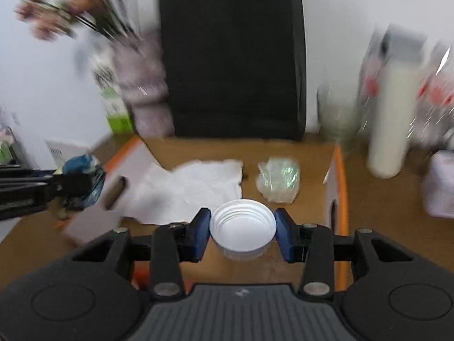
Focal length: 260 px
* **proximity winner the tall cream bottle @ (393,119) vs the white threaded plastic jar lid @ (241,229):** The white threaded plastic jar lid
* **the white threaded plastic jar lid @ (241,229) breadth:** 0.031 metres
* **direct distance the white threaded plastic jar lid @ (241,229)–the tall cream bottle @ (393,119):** 0.306 metres
